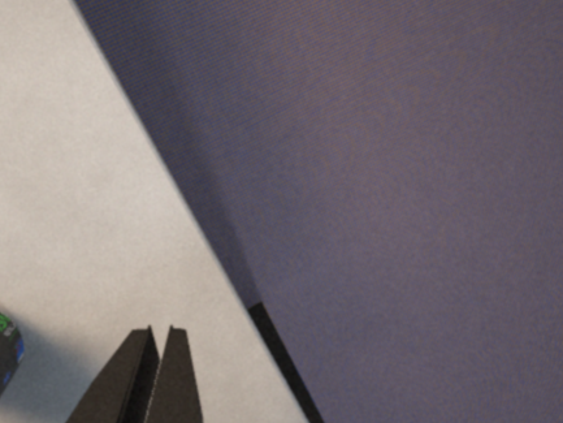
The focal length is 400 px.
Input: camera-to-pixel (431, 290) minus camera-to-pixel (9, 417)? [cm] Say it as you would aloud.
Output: one hundred nine centimetres
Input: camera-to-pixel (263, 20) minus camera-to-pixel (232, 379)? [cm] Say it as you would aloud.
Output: seventy-two centimetres
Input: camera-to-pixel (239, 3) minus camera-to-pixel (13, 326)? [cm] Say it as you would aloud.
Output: seventy-five centimetres
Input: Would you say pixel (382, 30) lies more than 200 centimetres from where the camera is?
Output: no
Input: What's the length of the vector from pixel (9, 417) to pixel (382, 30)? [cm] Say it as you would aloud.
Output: one hundred seventeen centimetres
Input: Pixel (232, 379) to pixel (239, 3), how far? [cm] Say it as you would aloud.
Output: ninety-six centimetres
